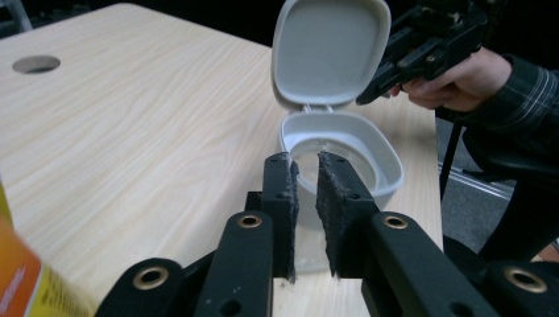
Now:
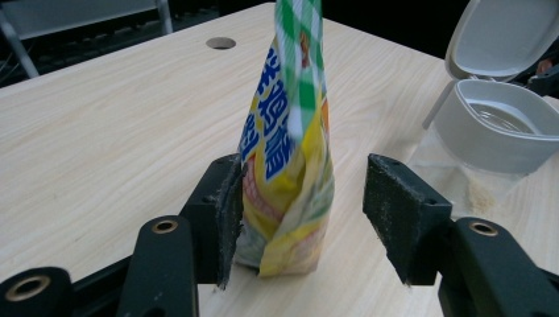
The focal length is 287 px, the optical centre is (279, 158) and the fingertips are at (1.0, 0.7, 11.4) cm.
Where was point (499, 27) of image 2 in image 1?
[320, 48]
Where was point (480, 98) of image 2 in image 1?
[319, 130]
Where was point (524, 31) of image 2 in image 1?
[348, 51]
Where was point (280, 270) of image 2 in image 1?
out of view
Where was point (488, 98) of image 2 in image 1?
[328, 129]
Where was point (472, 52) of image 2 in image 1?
[299, 78]
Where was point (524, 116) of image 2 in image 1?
[365, 149]
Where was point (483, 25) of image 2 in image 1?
[301, 48]
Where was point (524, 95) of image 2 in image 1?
[362, 125]
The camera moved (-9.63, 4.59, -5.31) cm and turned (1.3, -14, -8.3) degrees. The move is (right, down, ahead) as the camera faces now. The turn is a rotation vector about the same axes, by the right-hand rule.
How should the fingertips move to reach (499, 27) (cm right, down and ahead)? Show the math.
In image 1: (320, 48)
Lens distortion: small
Without the rotation = (320, 48) rotated by (-1.3, 14, 8.3) degrees = (411, 60)
Shift in x = 411 - 499 = -88 px
Pixels from centre = 411 - 279 = 132 px
Depth = (focal length * move right - pixels from centre * move ahead) / shift = (287 * (-9.63) - 132 * (-5.31)) / (-88) = (-2763.81 - (-700.92)) / (-88) = -2062.89 / (-88) = 23.4 cm
Right of the camera: about 18.1 cm
Down from the camera: about -10.8 cm
Offset = (right, down, depth) - fingertips = (18.1, -10.8, 23.4) - (1.0, 0.7, 11.4) = (17.1, -11.5, 12.0) cm
Between the fingers? no
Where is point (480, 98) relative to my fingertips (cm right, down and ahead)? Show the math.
In image 1: (319, 130)
Lens distortion: small
Without the rotation = (319, 130) rotated by (-1.3, 14, 8.3) degrees = (398, 147)
Shift in x = 398 - 480 = -82 px
Pixels from centre = 398 - 279 = 119 px
Depth = (focal length * move right - pixels from centre * move ahead) / shift = (287 * (-9.63) - 119 * (-5.31)) / (-82) = (-2763.81 - (-631.89)) / (-82) = -2131.92 / (-82) = 26.0 cm
Right of the camera: about 18.4 cm
Down from the camera: about -5.5 cm
Offset = (right, down, depth) - fingertips = (18.4, -5.5, 26.0) - (1.0, 0.7, 11.4) = (17.4, -6.2, 14.6) cm
Between the fingers? no
